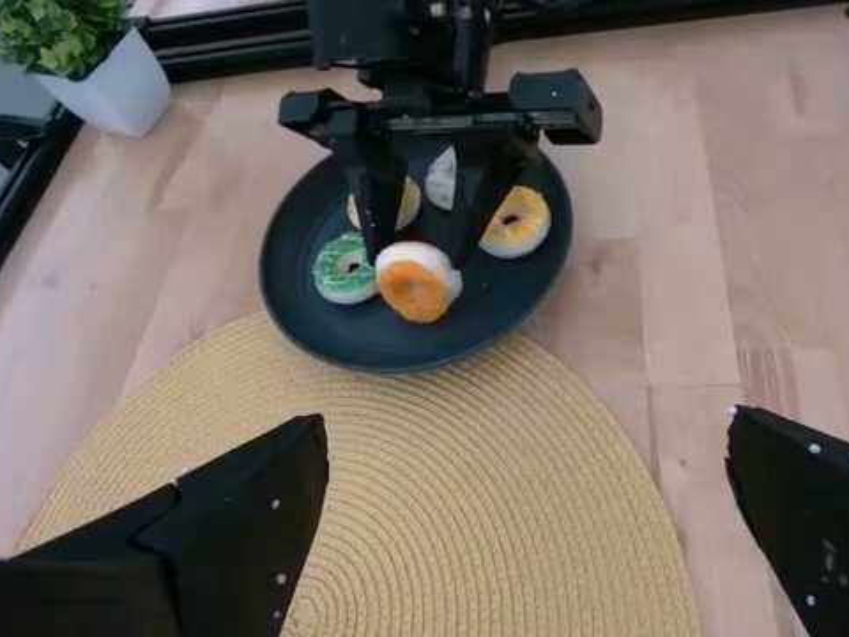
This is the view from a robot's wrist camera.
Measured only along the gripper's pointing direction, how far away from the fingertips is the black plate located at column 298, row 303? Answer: 0.238 metres
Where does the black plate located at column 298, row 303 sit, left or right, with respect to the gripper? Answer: left
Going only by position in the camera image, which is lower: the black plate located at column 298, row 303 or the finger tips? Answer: the finger tips
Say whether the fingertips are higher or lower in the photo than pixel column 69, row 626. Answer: higher
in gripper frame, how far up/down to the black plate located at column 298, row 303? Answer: 0.053 metres down
